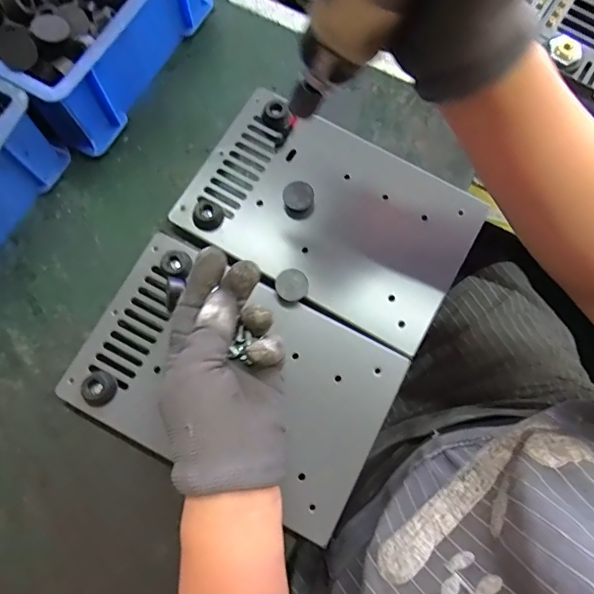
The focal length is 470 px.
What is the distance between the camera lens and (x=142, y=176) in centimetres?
41.3

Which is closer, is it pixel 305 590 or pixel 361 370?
pixel 361 370

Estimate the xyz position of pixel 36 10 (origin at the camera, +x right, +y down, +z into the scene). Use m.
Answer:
(-0.203, -0.223, 0.364)

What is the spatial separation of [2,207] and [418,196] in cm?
34.0

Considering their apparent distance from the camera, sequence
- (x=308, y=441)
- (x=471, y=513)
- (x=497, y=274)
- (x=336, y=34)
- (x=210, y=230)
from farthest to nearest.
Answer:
(x=497, y=274) → (x=210, y=230) → (x=308, y=441) → (x=471, y=513) → (x=336, y=34)

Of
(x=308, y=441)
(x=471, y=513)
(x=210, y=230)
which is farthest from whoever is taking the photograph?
(x=210, y=230)

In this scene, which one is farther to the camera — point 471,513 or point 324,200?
point 324,200

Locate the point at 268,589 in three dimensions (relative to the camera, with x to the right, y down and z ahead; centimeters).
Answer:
(-1.6, 16.3, 26.0)

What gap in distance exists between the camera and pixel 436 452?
1.347 feet

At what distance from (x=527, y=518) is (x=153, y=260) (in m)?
0.306

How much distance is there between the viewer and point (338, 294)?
37.7cm

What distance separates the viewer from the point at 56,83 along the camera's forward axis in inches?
13.31

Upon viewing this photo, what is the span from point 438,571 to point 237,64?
1.428ft

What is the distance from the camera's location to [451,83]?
9.13 inches

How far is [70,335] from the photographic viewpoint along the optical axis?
1.246ft

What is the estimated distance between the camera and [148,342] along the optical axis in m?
0.365

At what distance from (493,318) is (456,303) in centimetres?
4.5

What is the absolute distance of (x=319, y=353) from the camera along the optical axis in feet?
1.191

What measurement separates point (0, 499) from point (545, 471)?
14.77 inches

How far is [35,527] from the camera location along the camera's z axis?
1.144ft

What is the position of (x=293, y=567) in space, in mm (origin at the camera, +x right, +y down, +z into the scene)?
(-4, 249, 430)

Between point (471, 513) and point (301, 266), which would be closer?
point (471, 513)

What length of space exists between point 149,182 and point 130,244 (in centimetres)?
5.9
